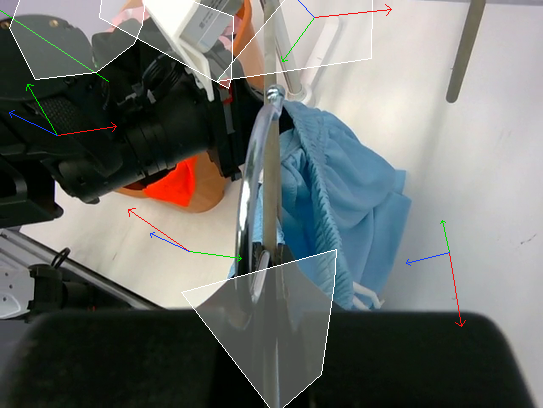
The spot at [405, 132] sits 56 cm from the camera.
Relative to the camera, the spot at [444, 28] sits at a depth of 59 cm.
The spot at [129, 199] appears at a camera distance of 68 cm.
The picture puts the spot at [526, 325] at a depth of 43 cm.
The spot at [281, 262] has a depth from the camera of 12 cm.
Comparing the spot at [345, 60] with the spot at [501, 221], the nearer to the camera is the spot at [501, 221].
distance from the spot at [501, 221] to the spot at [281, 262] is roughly 48 cm
